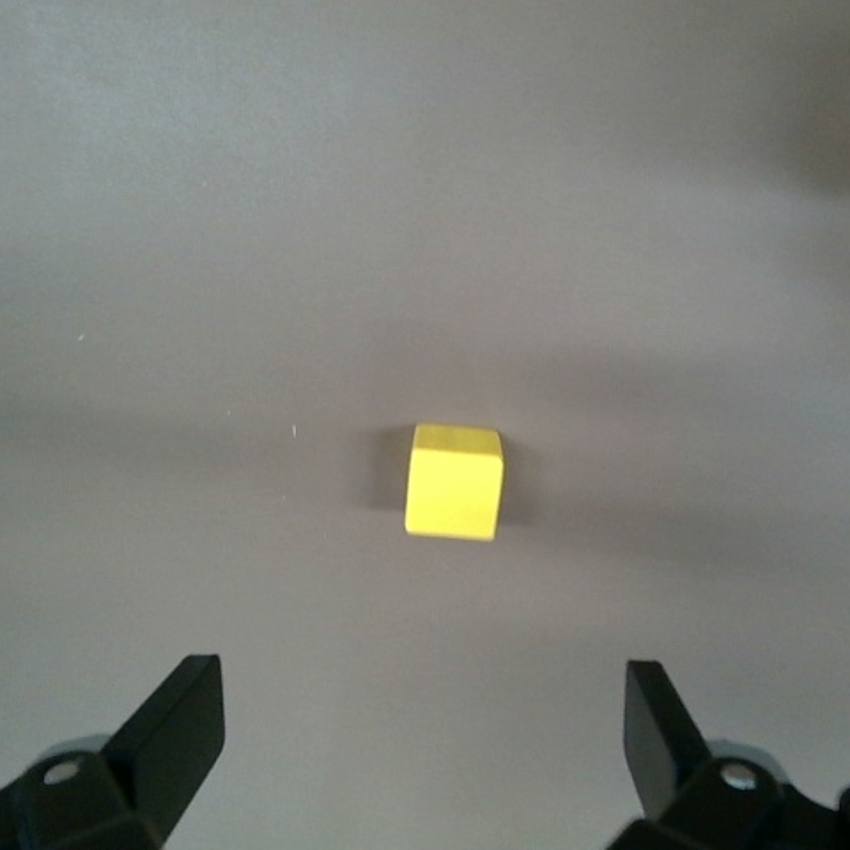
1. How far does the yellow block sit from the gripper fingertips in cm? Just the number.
21.0
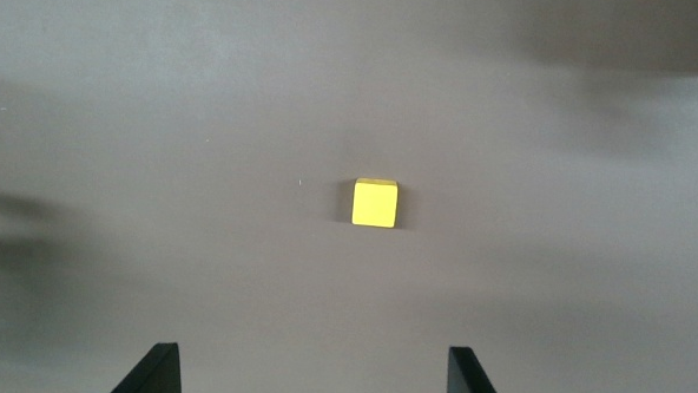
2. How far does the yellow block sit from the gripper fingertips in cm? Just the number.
37.6
